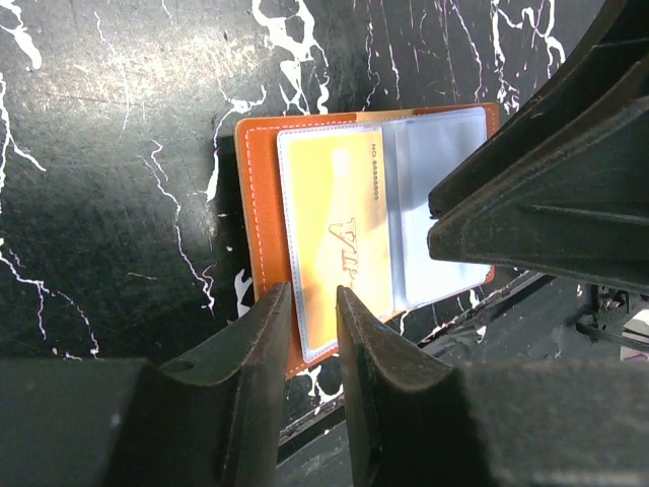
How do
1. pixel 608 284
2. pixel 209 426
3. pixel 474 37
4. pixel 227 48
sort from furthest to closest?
1. pixel 474 37
2. pixel 227 48
3. pixel 608 284
4. pixel 209 426

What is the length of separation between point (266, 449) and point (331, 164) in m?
0.106

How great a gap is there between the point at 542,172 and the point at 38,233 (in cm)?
16.4

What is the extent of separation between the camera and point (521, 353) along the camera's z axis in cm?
29.1

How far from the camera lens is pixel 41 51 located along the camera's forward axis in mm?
123

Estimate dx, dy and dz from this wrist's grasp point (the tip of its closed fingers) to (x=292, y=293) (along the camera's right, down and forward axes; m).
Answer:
(-0.008, 0.001, 0.010)

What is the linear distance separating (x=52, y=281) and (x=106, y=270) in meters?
0.017

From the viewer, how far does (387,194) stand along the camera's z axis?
180 millimetres

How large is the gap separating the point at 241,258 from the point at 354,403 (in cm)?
9.0

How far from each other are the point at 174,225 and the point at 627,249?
0.518 ft

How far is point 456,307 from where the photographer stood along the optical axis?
0.241 meters

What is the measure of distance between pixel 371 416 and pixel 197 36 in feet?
0.463

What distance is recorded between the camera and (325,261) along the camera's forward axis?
16.4 centimetres

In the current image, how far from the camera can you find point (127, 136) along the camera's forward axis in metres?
0.139

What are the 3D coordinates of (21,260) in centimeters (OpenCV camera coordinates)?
(-9.8, 0.4, 13.0)

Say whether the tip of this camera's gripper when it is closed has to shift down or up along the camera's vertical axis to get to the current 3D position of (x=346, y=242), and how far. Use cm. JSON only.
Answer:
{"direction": "up", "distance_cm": 2.0}

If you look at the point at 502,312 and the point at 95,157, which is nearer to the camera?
the point at 95,157

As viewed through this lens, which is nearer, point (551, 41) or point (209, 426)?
point (209, 426)

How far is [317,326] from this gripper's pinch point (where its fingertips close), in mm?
24

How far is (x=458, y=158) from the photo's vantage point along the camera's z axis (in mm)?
200

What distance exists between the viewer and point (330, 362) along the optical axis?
0.657ft

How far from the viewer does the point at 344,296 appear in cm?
12.8

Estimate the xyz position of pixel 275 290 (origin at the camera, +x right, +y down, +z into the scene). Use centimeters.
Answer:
(-1.4, 1.5, 13.5)

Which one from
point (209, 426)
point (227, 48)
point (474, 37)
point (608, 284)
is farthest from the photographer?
point (474, 37)

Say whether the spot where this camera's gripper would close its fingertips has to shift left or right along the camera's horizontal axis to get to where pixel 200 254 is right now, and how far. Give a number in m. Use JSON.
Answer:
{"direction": "left", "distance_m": 0.045}

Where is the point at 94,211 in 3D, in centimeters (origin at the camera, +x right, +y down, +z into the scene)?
(-7.8, -1.2, 13.8)
